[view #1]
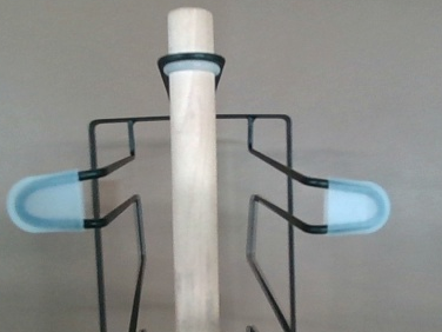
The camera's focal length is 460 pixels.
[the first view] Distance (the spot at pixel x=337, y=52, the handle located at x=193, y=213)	32.3 cm.
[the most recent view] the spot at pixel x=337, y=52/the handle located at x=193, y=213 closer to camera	The handle located at x=193, y=213.
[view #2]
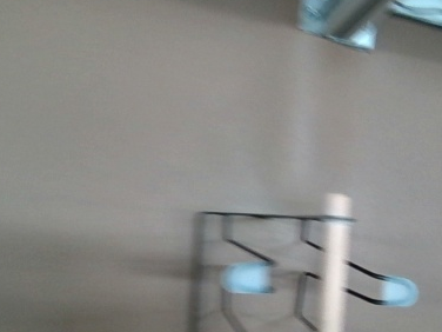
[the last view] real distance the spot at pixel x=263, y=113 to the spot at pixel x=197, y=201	11.0 cm.
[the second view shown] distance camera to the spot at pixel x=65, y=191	42.0 cm.
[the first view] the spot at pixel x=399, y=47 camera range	42.2 cm.
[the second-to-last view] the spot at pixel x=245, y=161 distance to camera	41.0 cm.
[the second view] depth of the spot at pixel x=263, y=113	45.8 cm.
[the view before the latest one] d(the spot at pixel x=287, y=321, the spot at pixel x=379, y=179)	15.3 cm.
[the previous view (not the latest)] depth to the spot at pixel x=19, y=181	40.2 cm.
